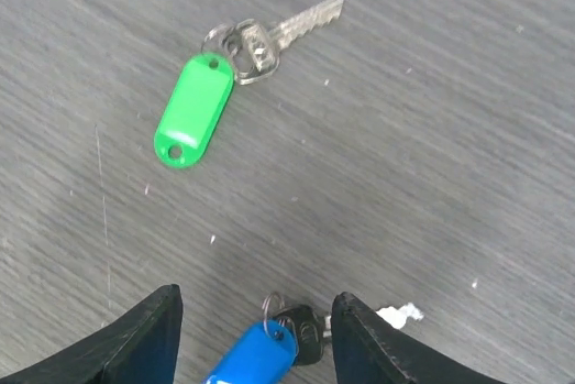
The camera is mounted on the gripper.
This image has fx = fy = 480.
- Scanning upward from the bottom edge of the image, which of the green-headed key @ (202, 89) or the blue key @ (254, 365) do you hit last?
- the green-headed key
- If you crop this photo from the bottom edge upward, is the green-headed key @ (202, 89) the last of the two to be cut away, compared with the blue key @ (254, 365)?
- yes
